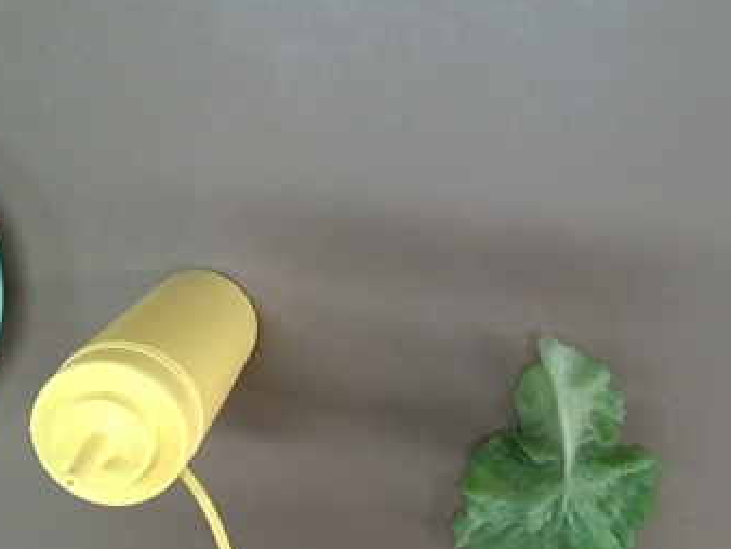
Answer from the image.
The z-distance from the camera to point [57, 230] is 0.48 m.
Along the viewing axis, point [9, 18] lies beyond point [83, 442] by 0.14 m.
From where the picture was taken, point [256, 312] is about 0.48 m away.
